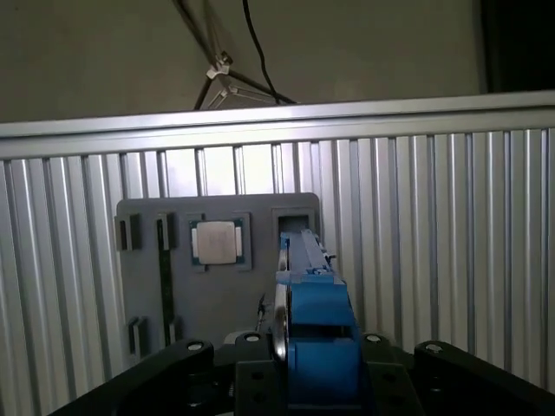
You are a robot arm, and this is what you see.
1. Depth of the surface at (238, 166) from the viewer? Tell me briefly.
Maybe 356 mm.
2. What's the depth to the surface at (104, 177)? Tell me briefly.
Estimated at 353 mm.
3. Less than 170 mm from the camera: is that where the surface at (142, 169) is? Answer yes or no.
no
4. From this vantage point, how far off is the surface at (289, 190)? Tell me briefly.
The camera is 357 mm from the surface at (289, 190).
